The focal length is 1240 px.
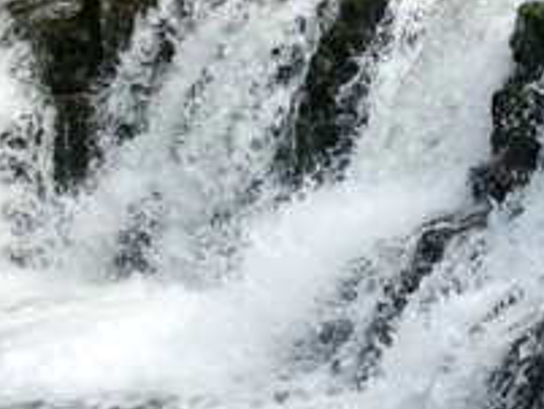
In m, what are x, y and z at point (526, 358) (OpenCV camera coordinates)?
(1.23, 0.75, 5.88)

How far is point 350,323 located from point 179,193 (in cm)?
309

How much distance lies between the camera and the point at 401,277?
25.2 ft

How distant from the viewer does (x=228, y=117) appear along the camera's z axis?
34.2ft

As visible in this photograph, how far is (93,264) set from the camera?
10.6 m

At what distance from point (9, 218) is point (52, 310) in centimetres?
178

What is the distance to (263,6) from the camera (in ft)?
34.6

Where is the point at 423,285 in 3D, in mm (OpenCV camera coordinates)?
(924, 494, 7458)

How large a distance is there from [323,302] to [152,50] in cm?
383

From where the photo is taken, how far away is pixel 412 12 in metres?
9.66

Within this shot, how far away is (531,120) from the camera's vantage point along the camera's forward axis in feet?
26.8

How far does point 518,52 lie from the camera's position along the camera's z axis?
27.8ft

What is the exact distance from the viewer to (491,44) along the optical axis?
8940 mm

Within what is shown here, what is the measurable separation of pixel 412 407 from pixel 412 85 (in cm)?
344

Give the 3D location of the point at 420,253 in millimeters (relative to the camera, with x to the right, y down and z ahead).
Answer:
(942, 307, 7746)

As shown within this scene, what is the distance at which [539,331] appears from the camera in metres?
5.94

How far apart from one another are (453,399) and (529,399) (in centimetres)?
57
